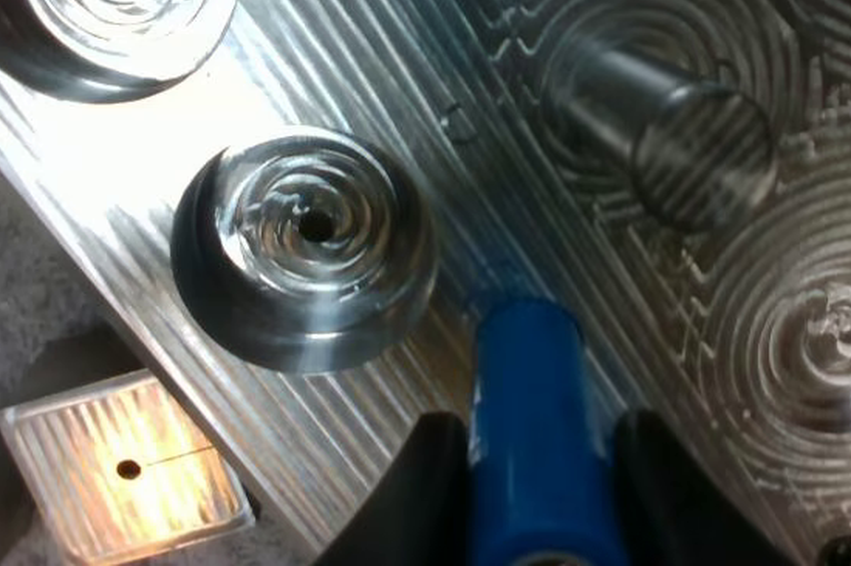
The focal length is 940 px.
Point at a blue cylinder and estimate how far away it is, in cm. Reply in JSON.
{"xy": [542, 473], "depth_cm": 9.4}
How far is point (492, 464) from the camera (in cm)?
9.9
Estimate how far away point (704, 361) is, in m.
0.160
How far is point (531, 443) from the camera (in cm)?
10.0
